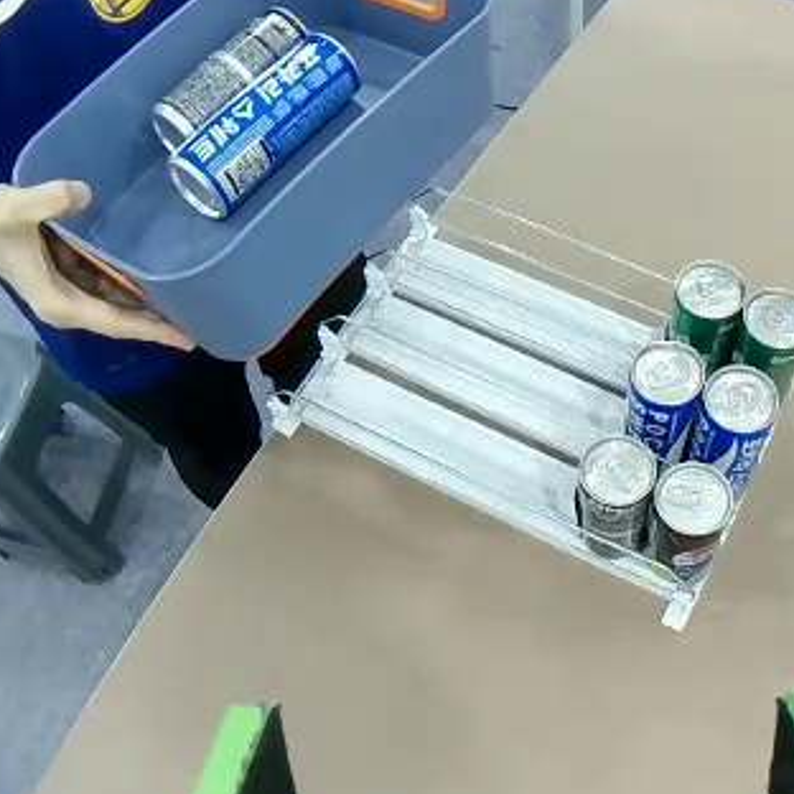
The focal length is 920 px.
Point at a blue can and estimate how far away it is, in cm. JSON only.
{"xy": [311, 85], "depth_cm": 54.2}
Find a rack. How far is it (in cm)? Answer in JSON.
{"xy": [474, 372], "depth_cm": 77.5}
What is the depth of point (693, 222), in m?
0.846
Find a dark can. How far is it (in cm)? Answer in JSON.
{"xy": [690, 497], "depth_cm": 59.3}
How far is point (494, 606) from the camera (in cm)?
69.2
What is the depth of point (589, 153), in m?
0.887
